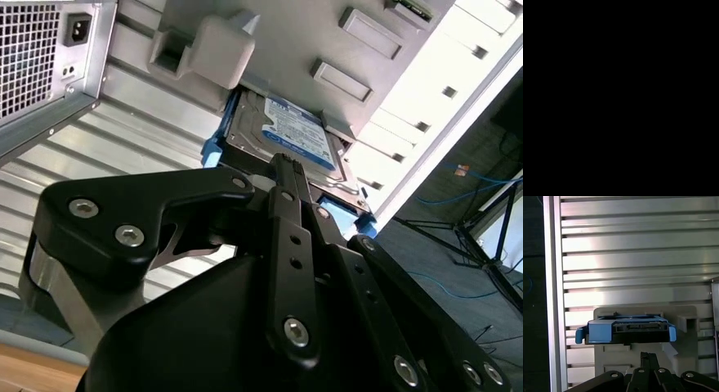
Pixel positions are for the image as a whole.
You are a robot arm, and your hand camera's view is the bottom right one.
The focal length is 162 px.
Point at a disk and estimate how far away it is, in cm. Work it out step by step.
Location: (627, 331)
Endpoints: (577, 329), (675, 329)
Apparent span = 675 - 577 = 98 px
Real span: about 11.3 cm
Depth = focal length * real span / apparent span = 162 * 11.3 / 98 = 18.7 cm
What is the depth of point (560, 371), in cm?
33.9
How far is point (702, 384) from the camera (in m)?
0.096
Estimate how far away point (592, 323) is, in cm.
19.2
